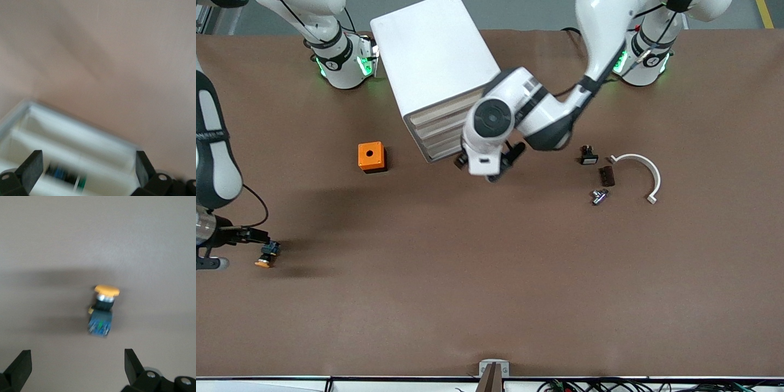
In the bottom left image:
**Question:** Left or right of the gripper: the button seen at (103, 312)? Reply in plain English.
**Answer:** To bring the tool in line with the button seen at (103, 312), nudge it right.

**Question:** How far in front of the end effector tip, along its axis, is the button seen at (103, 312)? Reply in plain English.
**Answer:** To be level with the button seen at (103, 312), the gripper must still advance 98 millimetres.

